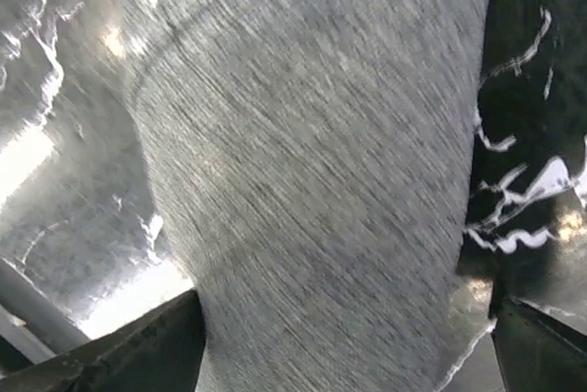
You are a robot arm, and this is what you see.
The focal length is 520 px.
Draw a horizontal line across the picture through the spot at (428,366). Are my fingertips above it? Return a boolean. True
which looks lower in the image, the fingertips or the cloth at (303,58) The fingertips
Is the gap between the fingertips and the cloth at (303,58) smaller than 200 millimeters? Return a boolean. True
